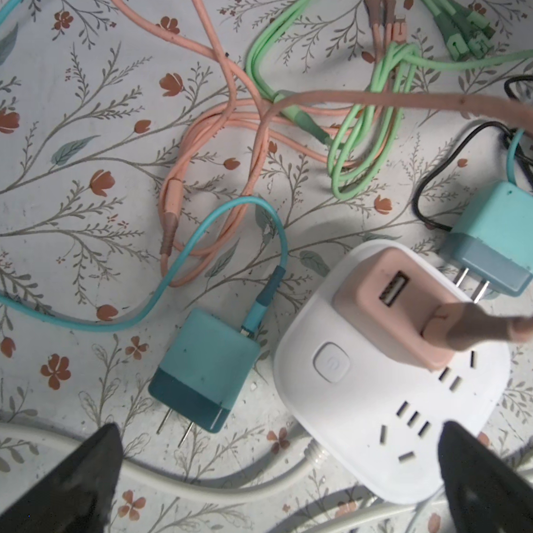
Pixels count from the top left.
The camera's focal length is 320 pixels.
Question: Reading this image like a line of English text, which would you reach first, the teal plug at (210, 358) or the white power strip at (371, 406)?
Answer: the teal plug

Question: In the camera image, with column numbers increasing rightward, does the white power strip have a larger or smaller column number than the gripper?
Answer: larger

